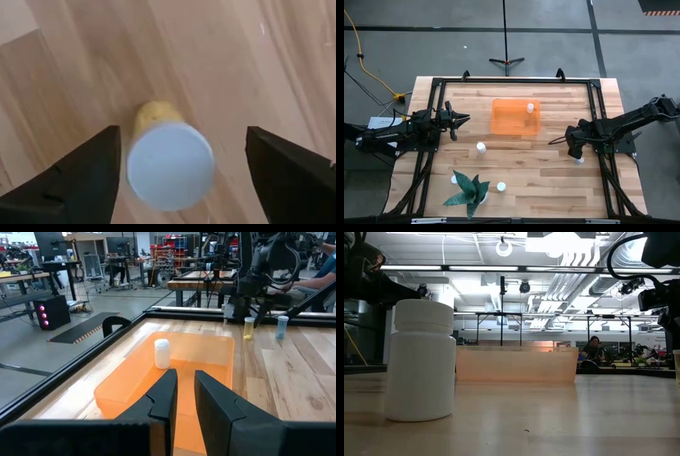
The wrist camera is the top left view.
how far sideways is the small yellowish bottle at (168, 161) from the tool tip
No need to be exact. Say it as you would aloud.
Left: eight millimetres
